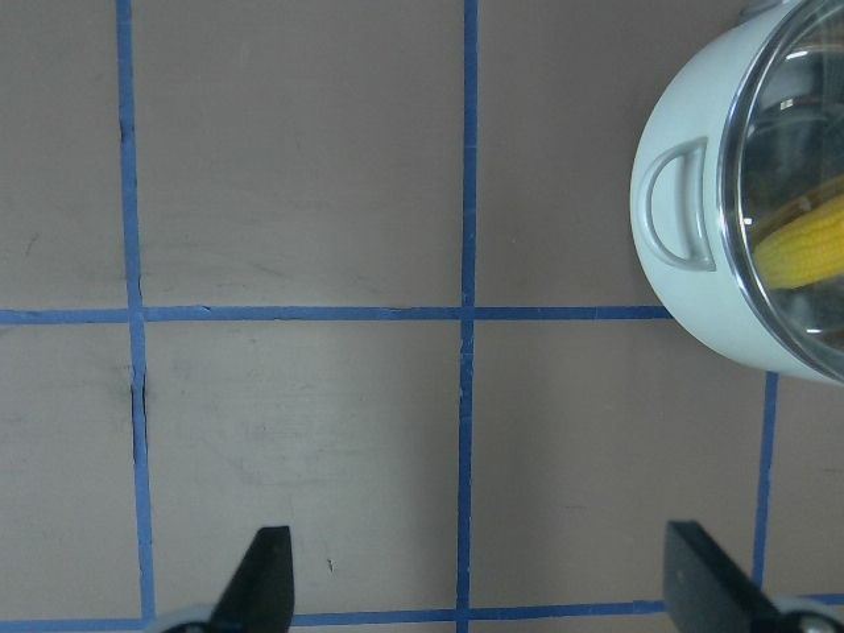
### The corn at column 801, row 253, left or right of the fingertips, and how much? [centimetres]
22.0 centimeters right

### how do i move the hand so it points straight at the pot handle at column 690, row 150, left/right and up/down
[centimetres]
13.0 centimeters right, 13.0 centimeters up

### Find the gripper-frame vertical offset from the pointing axis to the corn at column 801, row 253. [centimetres]
7.4 centimeters up

### From the fingertips, how far forward (along the gripper axis) is the pot handle at column 690, row 150? [centimetres]
18.2 centimeters

